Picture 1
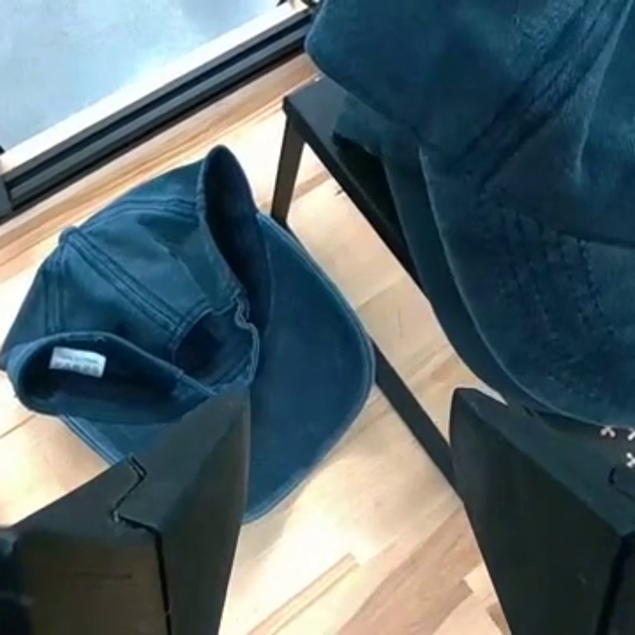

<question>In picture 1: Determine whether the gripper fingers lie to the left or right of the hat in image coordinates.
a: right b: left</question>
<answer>a</answer>
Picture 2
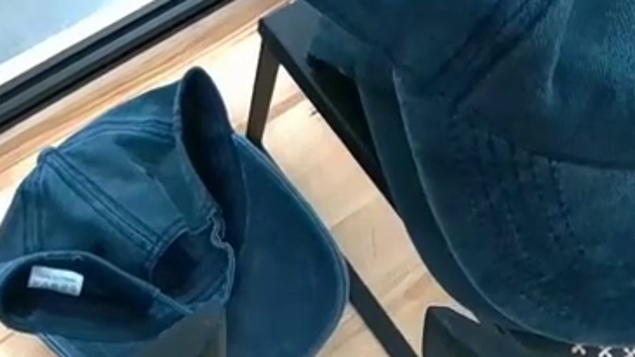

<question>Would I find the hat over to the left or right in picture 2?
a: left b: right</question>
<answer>a</answer>
